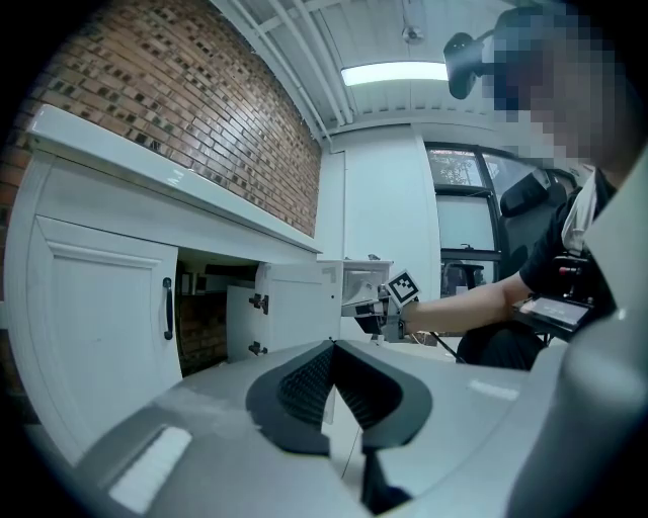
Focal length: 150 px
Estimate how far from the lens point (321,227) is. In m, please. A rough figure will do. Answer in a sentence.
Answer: Point (321,227) lies at roughly 1.68m from the camera.
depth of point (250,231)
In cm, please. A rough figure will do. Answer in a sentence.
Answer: Point (250,231) is at a depth of 42cm.
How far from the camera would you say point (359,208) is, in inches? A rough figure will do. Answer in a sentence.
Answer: Measured from the camera, point (359,208) is 63in away.
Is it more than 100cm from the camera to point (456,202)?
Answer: yes
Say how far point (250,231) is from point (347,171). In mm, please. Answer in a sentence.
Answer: Measured in 3D, the distance from point (250,231) to point (347,171) is 1689mm.
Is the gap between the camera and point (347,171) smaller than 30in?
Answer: no
